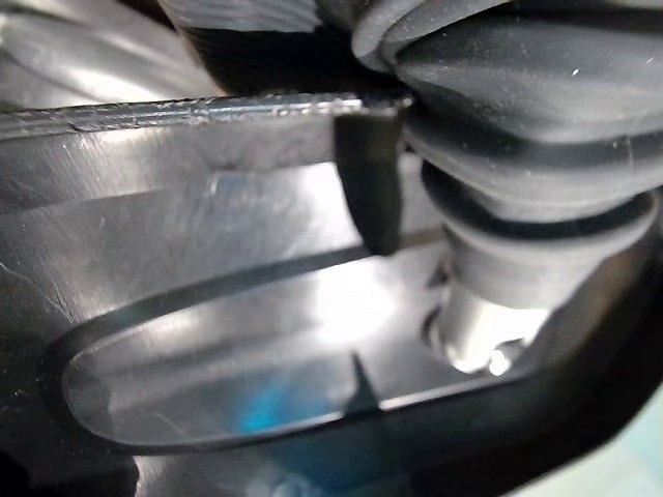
Input: How distant is the spot at (224, 214) from the spot at (28, 300)?
(A) 1.5 cm
(B) 2.4 cm
(C) 6.5 cm
(D) 4.0 cm
Output: C
Input: What's the distance from my viewpoint to the spot at (224, 214)?
(A) 14.8 cm
(B) 10.4 cm
Output: B
Input: Distance of the spot at (57, 275) from the lens?
(A) 9.7 cm
(B) 20.5 cm
Output: A
